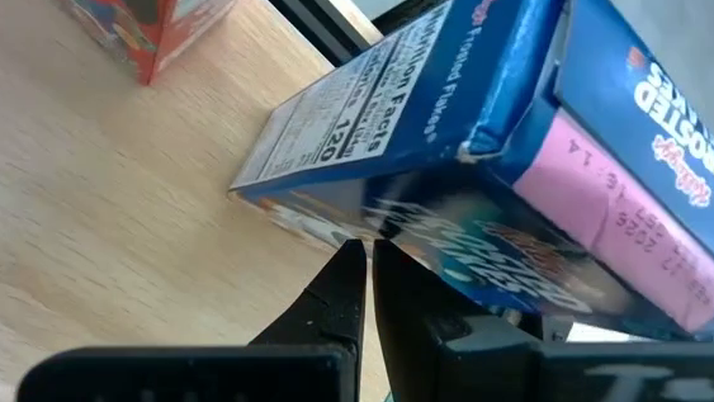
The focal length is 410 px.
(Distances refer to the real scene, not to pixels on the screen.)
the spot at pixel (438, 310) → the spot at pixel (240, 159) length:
113 mm
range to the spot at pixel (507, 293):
109 mm
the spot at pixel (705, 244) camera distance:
78 mm
